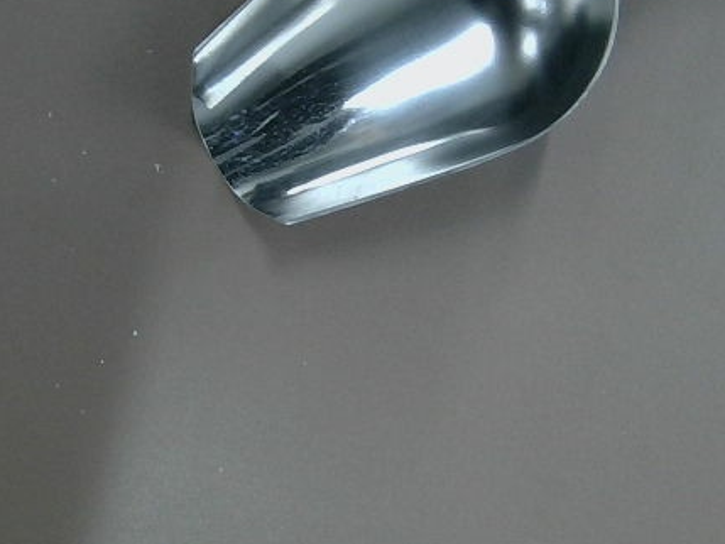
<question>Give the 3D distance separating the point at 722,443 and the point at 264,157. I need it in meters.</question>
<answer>about 0.210 metres</answer>
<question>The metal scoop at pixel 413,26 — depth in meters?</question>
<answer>about 0.271 metres</answer>
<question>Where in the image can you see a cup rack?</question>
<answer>I can't answer that: there isn't a cup rack in the photo.</answer>
